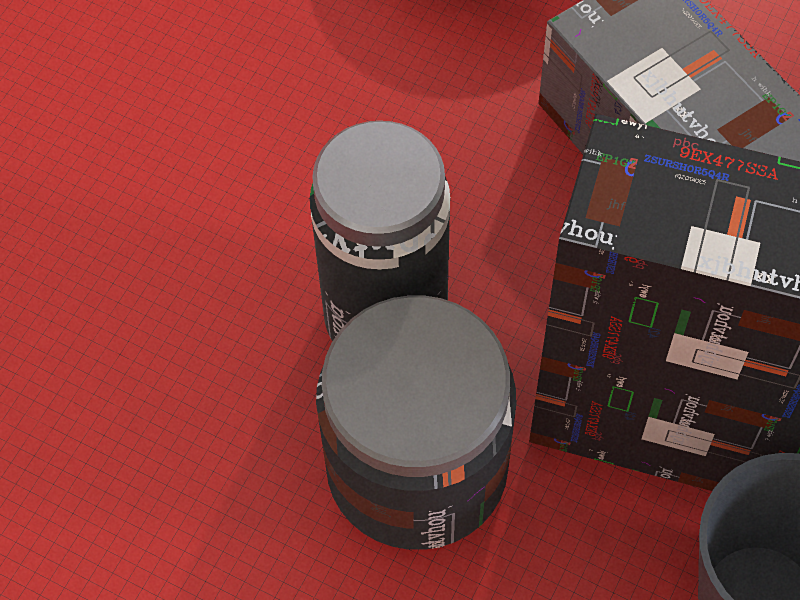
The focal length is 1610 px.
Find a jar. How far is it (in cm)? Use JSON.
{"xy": [378, 219], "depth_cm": 66.9}
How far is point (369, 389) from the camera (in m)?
0.669
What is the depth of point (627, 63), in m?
0.778
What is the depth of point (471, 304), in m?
0.802
